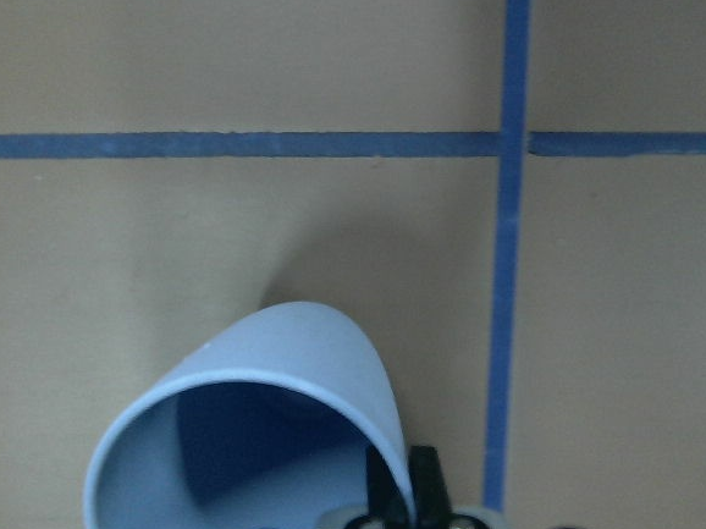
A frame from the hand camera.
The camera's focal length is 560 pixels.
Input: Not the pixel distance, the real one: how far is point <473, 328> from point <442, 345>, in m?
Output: About 0.015 metres, straight-line.
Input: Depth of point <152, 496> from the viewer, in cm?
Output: Point <152, 496> sits about 15.4 centimetres away.
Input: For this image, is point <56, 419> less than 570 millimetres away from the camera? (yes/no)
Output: Yes.
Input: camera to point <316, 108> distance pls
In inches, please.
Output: Maybe 9.1 inches.
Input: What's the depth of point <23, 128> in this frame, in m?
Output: About 0.234 metres.
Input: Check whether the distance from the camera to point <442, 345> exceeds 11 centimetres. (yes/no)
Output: Yes.
